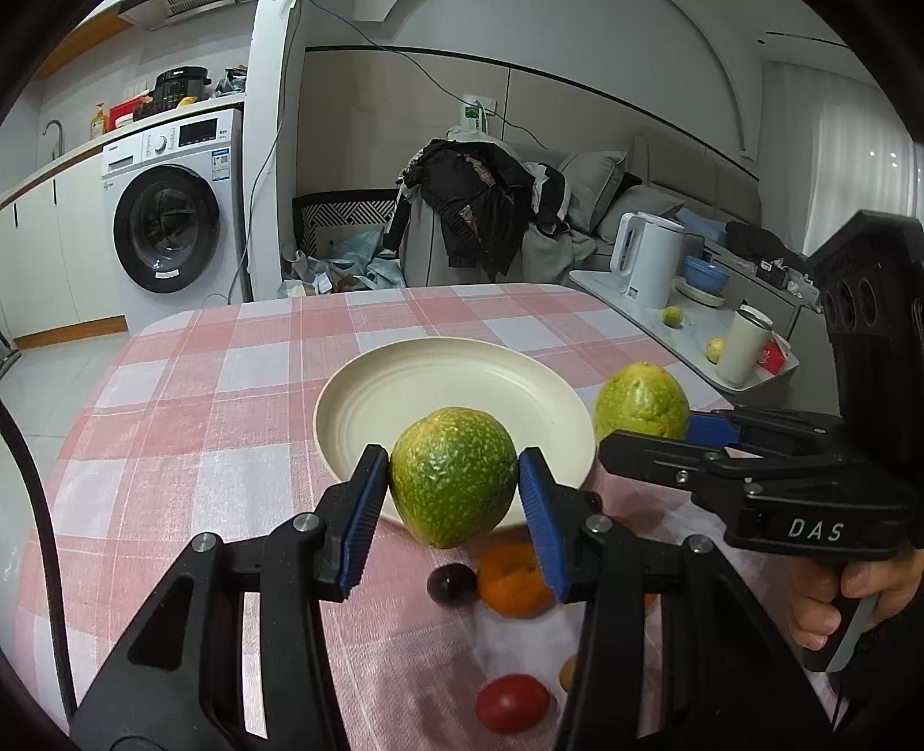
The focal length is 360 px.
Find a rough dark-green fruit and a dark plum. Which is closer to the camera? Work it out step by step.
Rough dark-green fruit: pixel (453, 476), depth ≈ 11.1 cm
Dark plum: pixel (450, 583), depth ≈ 15.0 cm
Compare the depths: 11.1 < 15.0
Closer to the camera: rough dark-green fruit
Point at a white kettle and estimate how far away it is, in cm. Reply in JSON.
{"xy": [647, 260], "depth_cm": 74.9}
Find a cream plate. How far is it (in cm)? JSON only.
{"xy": [404, 398], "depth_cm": 28.5}
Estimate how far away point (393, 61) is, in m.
1.297
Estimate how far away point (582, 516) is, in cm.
7.9
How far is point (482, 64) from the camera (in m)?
1.402
